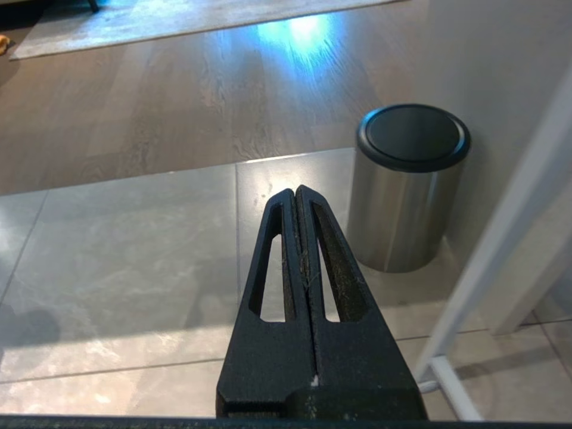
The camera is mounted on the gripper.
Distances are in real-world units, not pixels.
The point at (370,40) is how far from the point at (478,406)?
1.40 meters
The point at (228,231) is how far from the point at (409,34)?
1.21 meters
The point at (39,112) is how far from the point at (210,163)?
0.84 meters
